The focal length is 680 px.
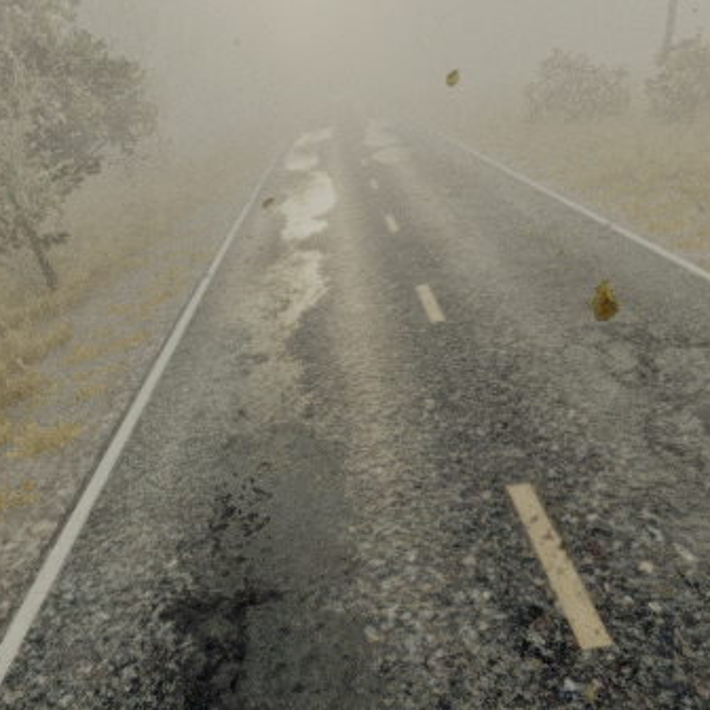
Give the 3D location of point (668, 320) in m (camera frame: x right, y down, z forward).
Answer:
(3.51, -0.44, 7.65)

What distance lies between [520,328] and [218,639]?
4.91 m

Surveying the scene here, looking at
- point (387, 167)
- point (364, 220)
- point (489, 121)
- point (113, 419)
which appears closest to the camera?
point (113, 419)

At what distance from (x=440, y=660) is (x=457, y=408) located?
2762 mm

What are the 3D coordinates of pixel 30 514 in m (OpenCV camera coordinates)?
(-3.00, 1.42, 6.43)

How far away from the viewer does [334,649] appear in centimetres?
418

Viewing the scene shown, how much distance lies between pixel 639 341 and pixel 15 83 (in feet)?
37.7

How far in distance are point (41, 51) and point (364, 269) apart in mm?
7318

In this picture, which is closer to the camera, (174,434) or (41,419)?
(174,434)

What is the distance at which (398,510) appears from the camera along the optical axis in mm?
5235

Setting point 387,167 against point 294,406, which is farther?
point 387,167

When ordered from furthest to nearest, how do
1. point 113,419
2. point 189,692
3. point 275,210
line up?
point 275,210 → point 113,419 → point 189,692

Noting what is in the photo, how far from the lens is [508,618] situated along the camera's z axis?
4.18 meters

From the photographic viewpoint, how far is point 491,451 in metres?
5.73

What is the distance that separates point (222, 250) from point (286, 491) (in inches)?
374

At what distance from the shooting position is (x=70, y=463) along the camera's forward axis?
7.16m

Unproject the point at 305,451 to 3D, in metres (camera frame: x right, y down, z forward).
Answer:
(-0.45, 0.82, 6.22)

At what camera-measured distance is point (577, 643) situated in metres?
3.95

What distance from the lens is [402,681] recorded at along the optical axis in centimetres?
391

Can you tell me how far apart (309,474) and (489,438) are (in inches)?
61.1

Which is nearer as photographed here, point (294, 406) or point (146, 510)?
point (146, 510)

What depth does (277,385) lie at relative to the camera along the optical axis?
7573 mm
